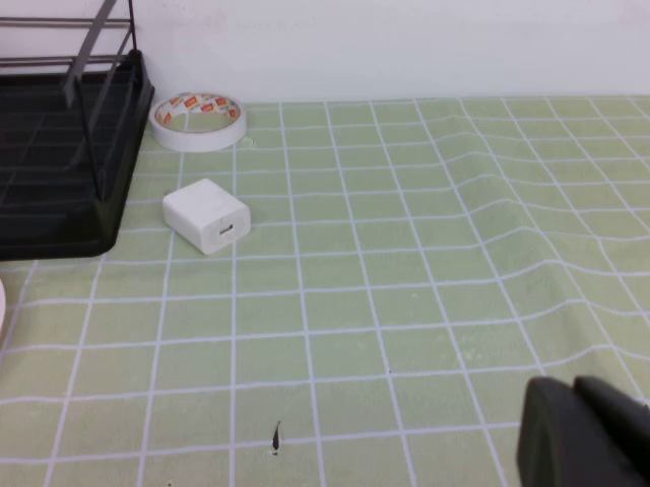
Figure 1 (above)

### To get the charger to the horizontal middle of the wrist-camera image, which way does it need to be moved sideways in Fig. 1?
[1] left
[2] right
2

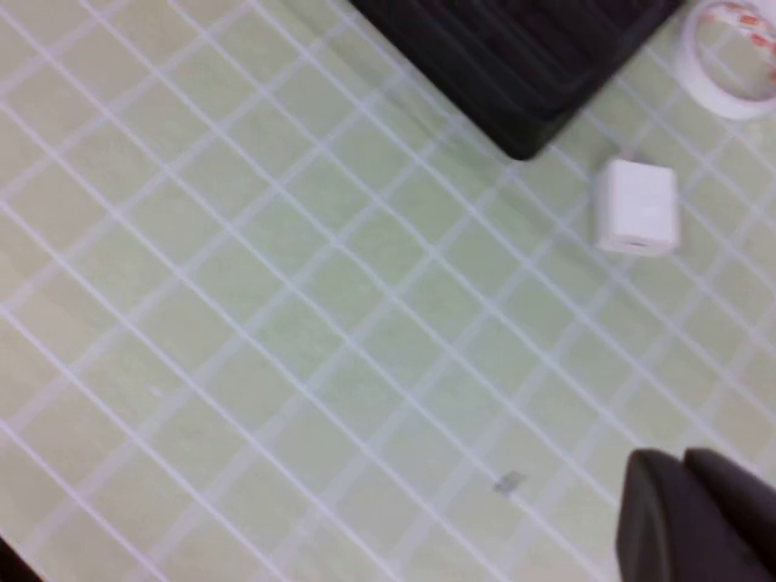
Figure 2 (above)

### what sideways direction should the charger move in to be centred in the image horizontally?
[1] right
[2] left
2

